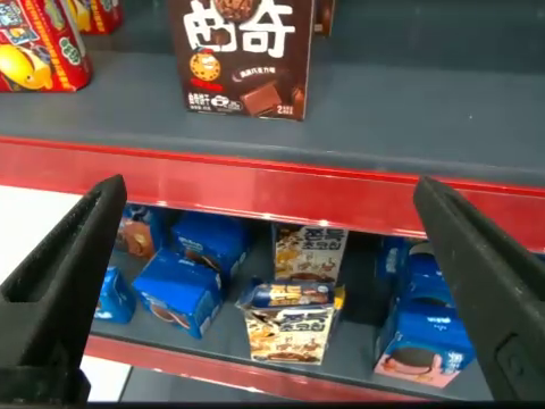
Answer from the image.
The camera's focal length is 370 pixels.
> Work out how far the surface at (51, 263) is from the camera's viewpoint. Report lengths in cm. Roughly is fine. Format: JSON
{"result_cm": 9}
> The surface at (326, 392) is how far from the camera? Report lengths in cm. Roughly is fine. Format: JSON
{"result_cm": 52}
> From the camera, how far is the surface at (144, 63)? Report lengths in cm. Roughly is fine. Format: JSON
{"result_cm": 32}
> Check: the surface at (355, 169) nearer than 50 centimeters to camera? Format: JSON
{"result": true}
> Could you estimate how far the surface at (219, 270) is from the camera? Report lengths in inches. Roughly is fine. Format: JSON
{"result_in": 23}
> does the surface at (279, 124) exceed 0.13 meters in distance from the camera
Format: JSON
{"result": true}
